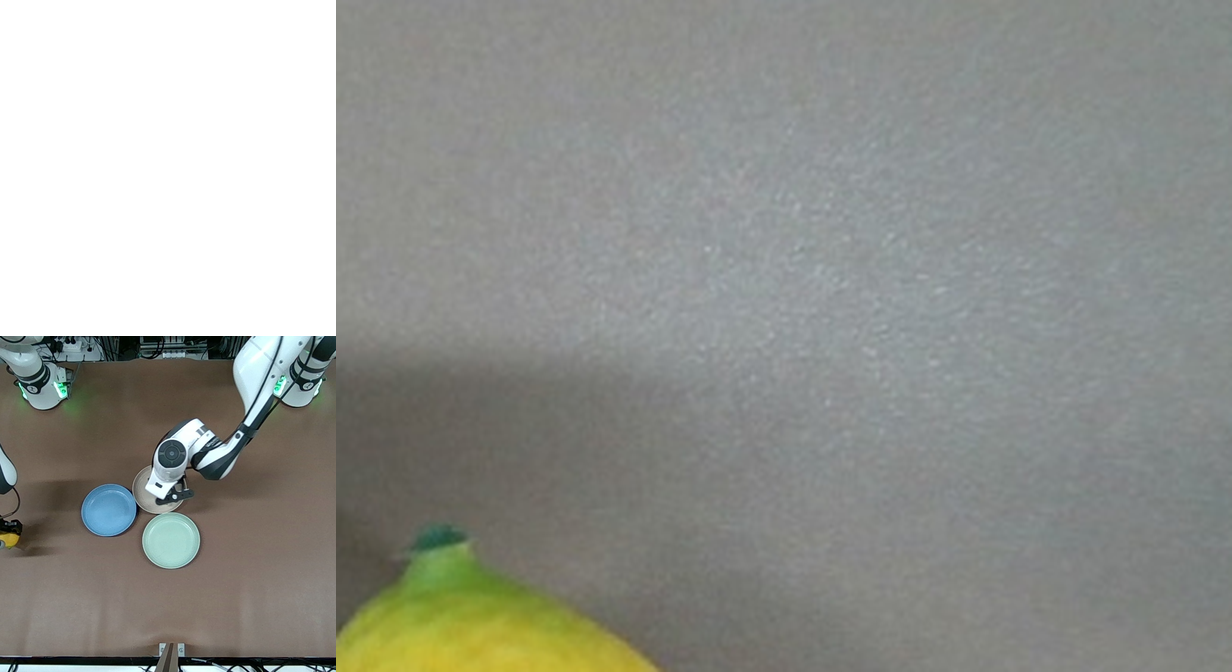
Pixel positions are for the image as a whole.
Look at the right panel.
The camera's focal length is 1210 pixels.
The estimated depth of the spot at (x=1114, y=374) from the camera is 0.191 m.
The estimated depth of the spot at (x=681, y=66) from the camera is 0.179 m.
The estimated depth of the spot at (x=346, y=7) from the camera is 0.170 m.
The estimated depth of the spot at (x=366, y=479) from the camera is 0.169 m.
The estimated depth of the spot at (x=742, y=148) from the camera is 0.181 m.
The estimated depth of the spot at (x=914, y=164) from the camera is 0.186 m.
